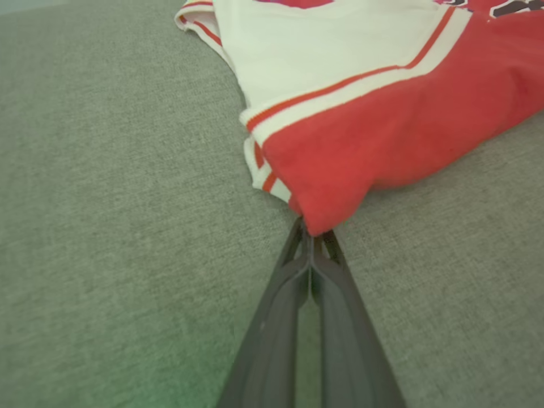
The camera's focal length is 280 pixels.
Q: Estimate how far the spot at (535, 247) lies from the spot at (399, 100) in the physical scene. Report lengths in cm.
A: 8.2 centimeters
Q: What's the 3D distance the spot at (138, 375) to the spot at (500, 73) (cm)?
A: 18.0 centimeters
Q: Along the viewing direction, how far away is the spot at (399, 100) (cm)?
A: 10.3 centimeters
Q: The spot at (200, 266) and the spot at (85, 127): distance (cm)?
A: 9.1 centimeters
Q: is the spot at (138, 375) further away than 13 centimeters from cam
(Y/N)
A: N
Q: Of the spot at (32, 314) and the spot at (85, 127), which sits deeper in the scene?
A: the spot at (85, 127)
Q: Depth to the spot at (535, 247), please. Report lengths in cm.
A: 10.0 centimeters
